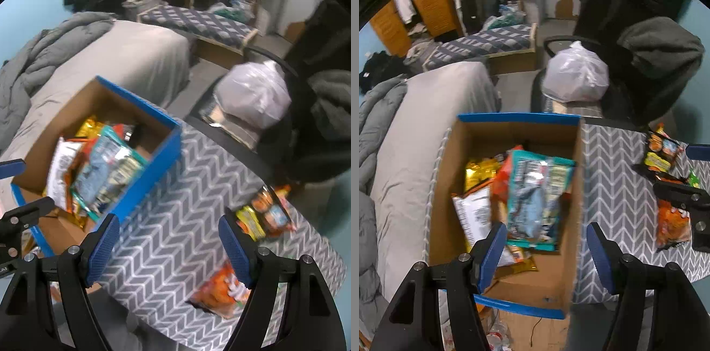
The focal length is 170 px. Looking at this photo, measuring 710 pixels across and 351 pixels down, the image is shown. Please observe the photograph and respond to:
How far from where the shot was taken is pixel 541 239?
0.257m

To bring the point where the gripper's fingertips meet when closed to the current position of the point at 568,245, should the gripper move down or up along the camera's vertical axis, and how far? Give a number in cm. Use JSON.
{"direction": "down", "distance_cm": 7.9}

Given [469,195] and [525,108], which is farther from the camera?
[525,108]

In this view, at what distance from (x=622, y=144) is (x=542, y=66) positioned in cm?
143.1

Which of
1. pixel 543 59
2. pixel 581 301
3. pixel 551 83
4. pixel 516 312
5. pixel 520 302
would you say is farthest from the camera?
pixel 543 59

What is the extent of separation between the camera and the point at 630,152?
329 millimetres

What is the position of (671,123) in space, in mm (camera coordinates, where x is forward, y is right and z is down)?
(680, 772, -307)

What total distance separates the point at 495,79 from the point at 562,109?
43.98 inches

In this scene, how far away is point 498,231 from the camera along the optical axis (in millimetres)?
104

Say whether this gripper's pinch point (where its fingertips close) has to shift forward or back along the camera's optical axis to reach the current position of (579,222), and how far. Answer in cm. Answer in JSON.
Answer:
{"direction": "forward", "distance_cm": 6.9}

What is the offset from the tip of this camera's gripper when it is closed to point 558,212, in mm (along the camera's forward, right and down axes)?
(125, 29, 18)

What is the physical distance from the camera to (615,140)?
34.1cm

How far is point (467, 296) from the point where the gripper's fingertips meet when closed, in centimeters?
8.5

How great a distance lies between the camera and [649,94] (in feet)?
1.313

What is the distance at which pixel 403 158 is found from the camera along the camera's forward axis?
0.701 m

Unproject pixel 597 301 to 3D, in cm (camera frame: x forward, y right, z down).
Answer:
(24.7, 12.1, 25.2)

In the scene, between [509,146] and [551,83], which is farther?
[551,83]

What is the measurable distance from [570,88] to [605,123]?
0.207m

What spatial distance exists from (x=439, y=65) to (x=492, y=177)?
1600 millimetres

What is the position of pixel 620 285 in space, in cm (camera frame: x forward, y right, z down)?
(5.9, 4.0, 5.2)

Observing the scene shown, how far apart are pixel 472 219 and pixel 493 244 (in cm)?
16.5

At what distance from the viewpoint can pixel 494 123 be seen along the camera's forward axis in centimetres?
28.1

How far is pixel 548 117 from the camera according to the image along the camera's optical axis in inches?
9.92

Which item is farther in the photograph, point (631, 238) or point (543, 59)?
point (543, 59)

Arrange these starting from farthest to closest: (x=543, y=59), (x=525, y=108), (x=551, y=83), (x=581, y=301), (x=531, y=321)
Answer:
(x=543, y=59), (x=525, y=108), (x=531, y=321), (x=551, y=83), (x=581, y=301)

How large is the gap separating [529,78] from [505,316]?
1902 mm

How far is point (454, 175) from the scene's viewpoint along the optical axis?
0.284m
